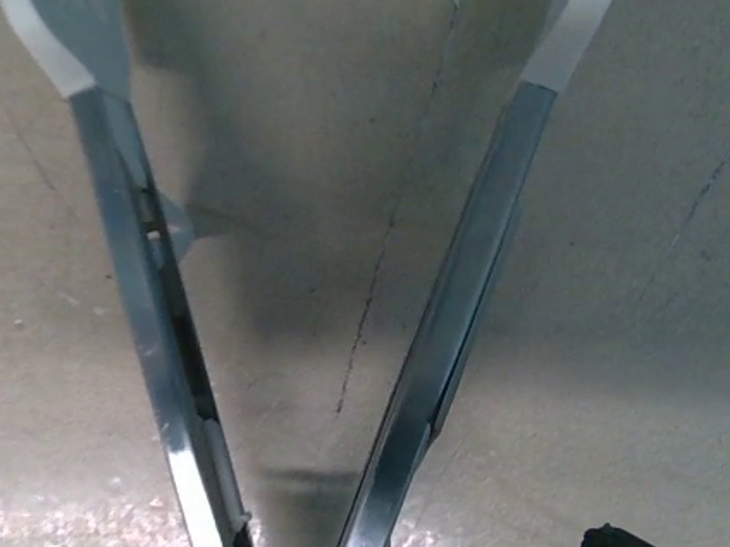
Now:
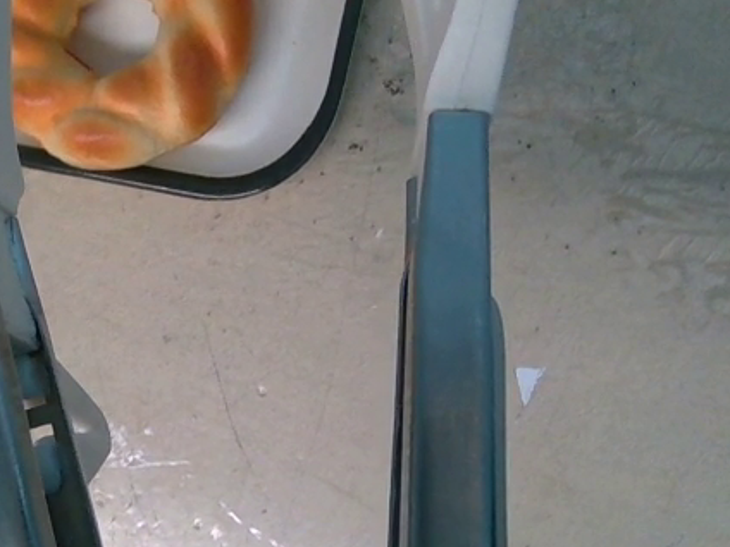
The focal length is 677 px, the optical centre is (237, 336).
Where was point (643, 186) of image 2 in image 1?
out of view
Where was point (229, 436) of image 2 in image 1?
[33, 176]
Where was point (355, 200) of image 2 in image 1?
out of view
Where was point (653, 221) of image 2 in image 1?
out of view
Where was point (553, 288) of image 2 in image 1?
out of view
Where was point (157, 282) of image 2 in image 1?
out of view
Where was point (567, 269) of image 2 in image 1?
out of view
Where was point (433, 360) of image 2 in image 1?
moved
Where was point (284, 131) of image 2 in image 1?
out of view
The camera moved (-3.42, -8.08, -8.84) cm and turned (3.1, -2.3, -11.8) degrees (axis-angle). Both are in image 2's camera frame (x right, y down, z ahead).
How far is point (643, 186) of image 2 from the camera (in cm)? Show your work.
In image 1: out of view, so can't triangulate
Depth by eye ≈ 23.4 cm
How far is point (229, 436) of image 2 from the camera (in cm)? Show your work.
In image 1: (33, 176)
Lens distortion: small
With the camera's turn undone = (33, 176) rotated by (-3.1, 2.3, 11.8) degrees = (97, 181)
Disparity in y = 181 - 436 = -255 px
Pixels from centre = 181 - 336 = -155 px
Depth = (focal length * move down - pixels from centre * move ahead) / disparity = (677 * (-8.08) - (-155) * (-8.84)) / (-255) = (-5470.16 - 1370.2) / (-255) = -6840.36 / (-255) = 26.8 cm
